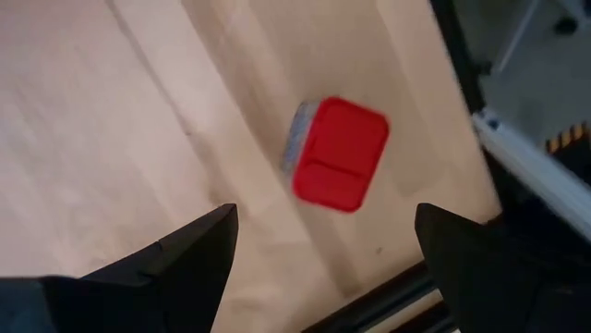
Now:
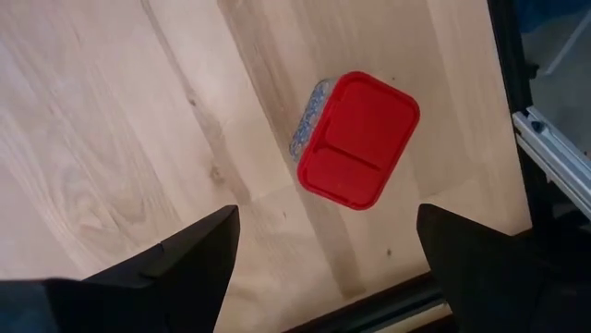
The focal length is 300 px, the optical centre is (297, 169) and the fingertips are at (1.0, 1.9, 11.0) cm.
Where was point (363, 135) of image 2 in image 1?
[344, 149]
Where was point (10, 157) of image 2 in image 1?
[18, 203]
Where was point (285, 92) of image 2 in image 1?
[271, 117]
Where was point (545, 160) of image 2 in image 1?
[504, 153]
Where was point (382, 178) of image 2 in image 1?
[365, 184]
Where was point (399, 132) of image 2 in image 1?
[374, 143]
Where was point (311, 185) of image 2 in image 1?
[305, 196]
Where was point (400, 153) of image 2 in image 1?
[378, 160]
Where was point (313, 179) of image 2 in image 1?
[306, 191]
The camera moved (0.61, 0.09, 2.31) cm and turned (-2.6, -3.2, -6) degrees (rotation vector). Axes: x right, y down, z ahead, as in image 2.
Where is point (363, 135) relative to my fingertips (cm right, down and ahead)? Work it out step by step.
Same point in image 1: (344, 149)
Lens distortion: small
Corrected for the turn = (344, 149) rotated by (2.6, 3.2, 6) degrees = (364, 141)
Parallax in y = 141 − 135 = 6 px, too small to triangulate
Depth ≈ 14.9 cm
Right of the camera = (x − centre x) × depth / focal length = (363 − 297) × 14.9 / 300 = 3.3 cm
Down from the camera = (y − centre y) × depth / focal length = (135 − 169) × 14.9 / 300 = -1.7 cm
From the fingertips = (right, down, depth) − fingertips = (3.3, -1.7, 14.9) − (1.0, 1.9, 11.0) = (2.3, -3.6, 3.9) cm
If I closed now, would that point be between the fingertips? no
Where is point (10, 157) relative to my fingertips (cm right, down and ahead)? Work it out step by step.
Same point in image 1: (18, 203)
Lens distortion: small
Corrected for the turn = (18, 203) rotated by (2.6, 3.2, 6) degrees = (47, 161)
Parallax in x = 47 − 10 = 37 px
Pixels from centre = 47 − 297 = -250 px
Depth = (focal length × move right − pixels from centre × move ahead) / parallax = (300 × 0.61 − (-250) × 2.31) / 37 = (183 − (-577.5)) / 37 = 760.5 / 37 = 20.6 cm
Right of the camera ≈ -20.0 cm
Down from the camera ≈ -0.8 cm
From the fingertips = (right, down, depth) − fingertips = (-20.0, -0.8, 20.6) − (1.0, 1.9, 11.0) = (-21.0, -2.7, 9.6) cm
If I closed now, would that point be between the fingertips? no
